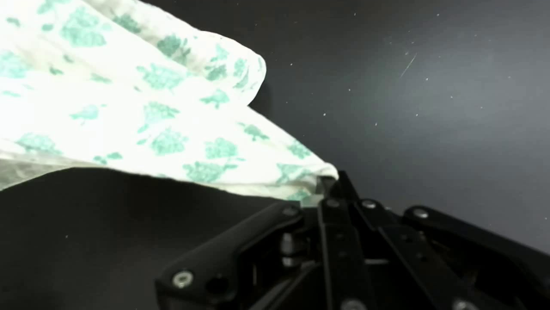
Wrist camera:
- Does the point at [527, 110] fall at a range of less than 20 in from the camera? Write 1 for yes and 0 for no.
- 1
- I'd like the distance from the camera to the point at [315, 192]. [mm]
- Close to 161 mm.
